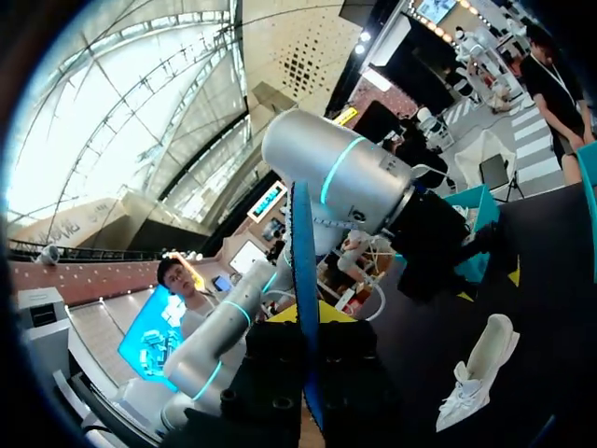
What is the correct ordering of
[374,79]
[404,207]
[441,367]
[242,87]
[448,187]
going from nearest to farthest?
[404,207], [441,367], [448,187], [242,87], [374,79]

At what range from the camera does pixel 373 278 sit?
214.3 cm

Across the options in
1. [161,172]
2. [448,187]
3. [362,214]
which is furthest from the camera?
[161,172]

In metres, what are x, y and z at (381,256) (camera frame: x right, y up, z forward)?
(1.018, -0.386, 2.731)

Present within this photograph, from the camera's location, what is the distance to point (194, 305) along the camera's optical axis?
0.920 meters

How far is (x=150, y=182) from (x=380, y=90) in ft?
25.318

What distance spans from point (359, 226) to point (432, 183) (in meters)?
2.173

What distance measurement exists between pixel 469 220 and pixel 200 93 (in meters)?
5.621

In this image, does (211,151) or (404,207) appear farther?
(211,151)

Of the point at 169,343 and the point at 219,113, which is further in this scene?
the point at 219,113

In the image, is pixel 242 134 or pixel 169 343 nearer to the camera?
pixel 169 343

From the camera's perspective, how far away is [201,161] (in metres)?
5.070

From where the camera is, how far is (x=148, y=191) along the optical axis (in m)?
3.898

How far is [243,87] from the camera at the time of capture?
14.756 ft

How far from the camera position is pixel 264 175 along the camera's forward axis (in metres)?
7.319

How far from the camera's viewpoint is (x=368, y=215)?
0.676 ft

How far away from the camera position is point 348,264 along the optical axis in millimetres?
2430

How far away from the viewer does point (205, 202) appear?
6196 millimetres

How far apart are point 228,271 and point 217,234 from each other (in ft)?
4.731

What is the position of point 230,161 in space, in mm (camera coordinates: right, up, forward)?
(-2865, 2419, 6204)

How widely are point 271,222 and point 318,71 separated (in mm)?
5634

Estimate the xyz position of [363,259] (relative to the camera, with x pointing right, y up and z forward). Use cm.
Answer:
(76.8, -44.0, 287.1)

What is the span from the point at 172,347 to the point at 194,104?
203.78 inches
